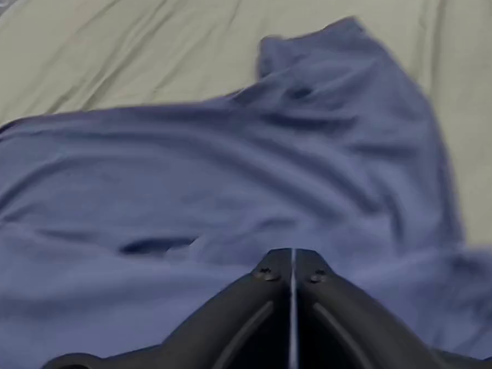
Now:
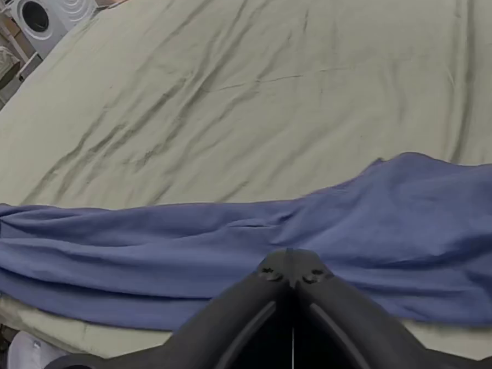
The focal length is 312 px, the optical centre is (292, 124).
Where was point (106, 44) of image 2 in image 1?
[37, 22]
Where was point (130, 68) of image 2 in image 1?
[46, 56]
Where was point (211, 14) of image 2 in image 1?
out of view
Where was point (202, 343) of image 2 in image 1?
on the gripper
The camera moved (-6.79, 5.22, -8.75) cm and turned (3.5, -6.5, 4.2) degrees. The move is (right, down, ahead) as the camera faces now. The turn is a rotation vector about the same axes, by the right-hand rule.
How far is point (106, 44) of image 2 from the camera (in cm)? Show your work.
Match in image 1: (37, 22)
Lens distortion: too large to triangulate
Depth by eye: about 77.9 cm
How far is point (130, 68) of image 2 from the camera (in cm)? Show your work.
Match in image 1: (46, 56)
Lens distortion: too large to triangulate
Depth by eye: about 60.2 cm
